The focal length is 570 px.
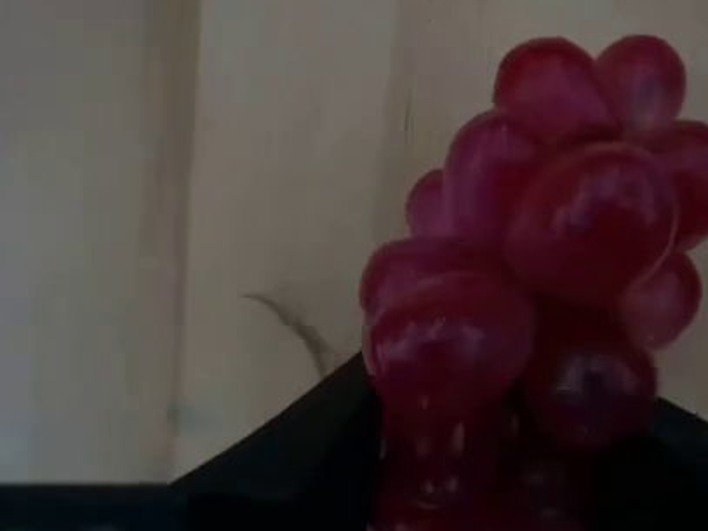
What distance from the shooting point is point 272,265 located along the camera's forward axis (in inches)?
5.74

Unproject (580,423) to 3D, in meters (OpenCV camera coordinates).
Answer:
(0.030, 0.021, 0.070)

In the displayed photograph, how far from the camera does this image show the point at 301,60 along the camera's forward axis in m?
0.140

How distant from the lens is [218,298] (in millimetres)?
149

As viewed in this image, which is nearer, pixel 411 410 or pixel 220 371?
pixel 411 410

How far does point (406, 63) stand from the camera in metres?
0.135

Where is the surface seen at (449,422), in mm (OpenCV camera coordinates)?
(13, 21, 75)

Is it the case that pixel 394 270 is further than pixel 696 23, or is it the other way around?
pixel 696 23

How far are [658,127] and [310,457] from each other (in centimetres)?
7.0

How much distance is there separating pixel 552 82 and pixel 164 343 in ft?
0.383

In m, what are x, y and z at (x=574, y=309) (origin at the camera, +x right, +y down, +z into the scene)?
(0.029, 0.006, 0.072)

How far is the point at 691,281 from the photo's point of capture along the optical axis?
0.081 m

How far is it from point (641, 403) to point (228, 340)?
106 millimetres

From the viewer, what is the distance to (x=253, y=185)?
145 mm

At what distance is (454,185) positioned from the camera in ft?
0.270

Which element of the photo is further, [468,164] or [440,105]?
[440,105]

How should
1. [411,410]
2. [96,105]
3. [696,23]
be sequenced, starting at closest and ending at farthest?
[411,410]
[696,23]
[96,105]

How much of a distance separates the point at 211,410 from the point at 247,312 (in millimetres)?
28

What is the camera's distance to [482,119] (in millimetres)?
81

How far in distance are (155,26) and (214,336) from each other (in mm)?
78

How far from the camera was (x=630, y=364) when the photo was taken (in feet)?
0.227

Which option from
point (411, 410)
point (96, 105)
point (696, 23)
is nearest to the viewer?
point (411, 410)

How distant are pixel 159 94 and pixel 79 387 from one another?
3.15 inches
